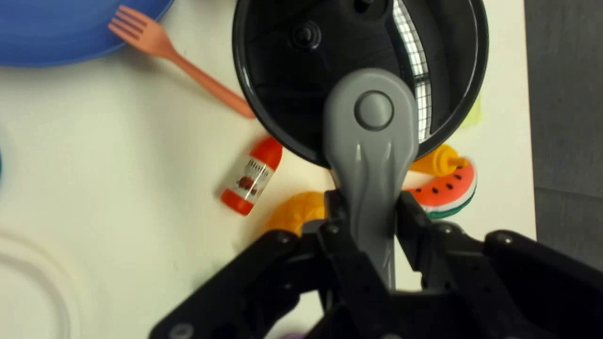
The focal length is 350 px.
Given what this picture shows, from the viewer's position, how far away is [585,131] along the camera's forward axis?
1.003m

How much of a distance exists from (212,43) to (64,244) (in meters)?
0.224

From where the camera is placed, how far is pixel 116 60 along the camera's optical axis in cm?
30.0

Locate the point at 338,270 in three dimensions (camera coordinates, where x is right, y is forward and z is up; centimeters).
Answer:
(1.0, 9.6, -2.8)

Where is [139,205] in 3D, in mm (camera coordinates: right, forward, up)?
(-152, 321, -31)

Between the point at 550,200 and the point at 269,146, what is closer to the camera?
the point at 269,146

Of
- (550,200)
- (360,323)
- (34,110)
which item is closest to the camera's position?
(360,323)

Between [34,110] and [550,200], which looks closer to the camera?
[34,110]

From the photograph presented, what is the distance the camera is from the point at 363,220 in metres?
0.157

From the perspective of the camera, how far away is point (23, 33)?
0.873 feet

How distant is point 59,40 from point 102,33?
32mm

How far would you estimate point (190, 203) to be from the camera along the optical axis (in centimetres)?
34.2

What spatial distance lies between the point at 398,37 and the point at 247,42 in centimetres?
7.1

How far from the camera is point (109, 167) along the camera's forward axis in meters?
0.306

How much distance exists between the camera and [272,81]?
161 millimetres

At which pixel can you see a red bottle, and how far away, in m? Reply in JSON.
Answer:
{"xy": [253, 173], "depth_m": 0.333}

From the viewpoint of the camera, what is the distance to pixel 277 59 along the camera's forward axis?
160 millimetres

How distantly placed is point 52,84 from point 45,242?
131 millimetres
